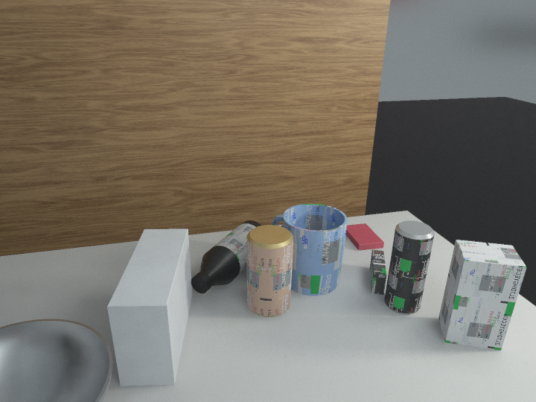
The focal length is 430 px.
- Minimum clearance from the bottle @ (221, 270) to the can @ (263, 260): 33 millimetres
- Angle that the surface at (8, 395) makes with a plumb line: 53 degrees
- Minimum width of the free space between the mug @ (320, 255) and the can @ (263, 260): 16 millimetres
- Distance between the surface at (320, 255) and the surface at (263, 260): 102 millimetres
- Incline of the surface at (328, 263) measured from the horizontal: 88 degrees
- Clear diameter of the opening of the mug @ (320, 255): 92 millimetres
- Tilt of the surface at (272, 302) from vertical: 0 degrees
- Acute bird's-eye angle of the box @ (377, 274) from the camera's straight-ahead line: 10 degrees
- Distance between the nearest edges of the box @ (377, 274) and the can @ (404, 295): 6 millimetres
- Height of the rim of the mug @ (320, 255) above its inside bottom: 113 millimetres
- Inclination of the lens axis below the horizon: 24 degrees
